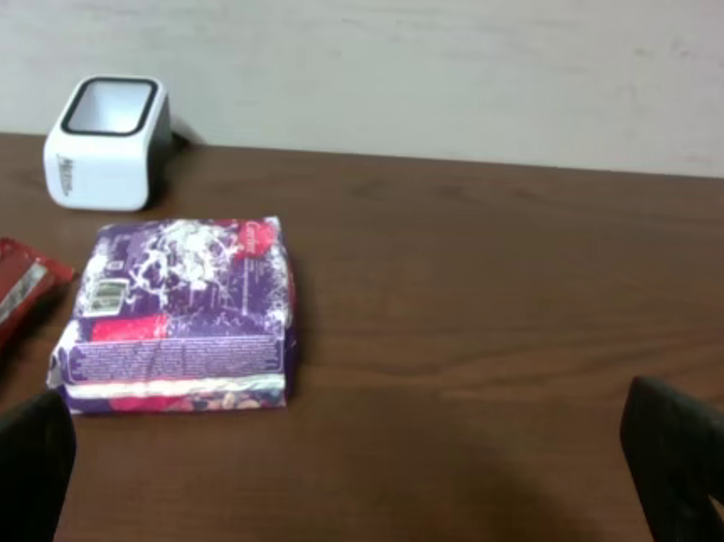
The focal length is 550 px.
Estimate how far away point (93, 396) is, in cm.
27.4
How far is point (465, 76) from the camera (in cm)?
56.1
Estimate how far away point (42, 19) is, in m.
0.55
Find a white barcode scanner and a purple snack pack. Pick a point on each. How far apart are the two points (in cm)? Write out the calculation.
White barcode scanner: at (108, 140), depth ≈ 45.5 cm
Purple snack pack: at (175, 345), depth ≈ 27.0 cm
Offset in the image plane ≈ 17.4 cm
Depth offset = 45.5 - 27.0 = 18.5 cm
Straight-line distance = √(offset in the image plane² + depth offset²) = √(17.4² + 18.5²) = 25.4 cm
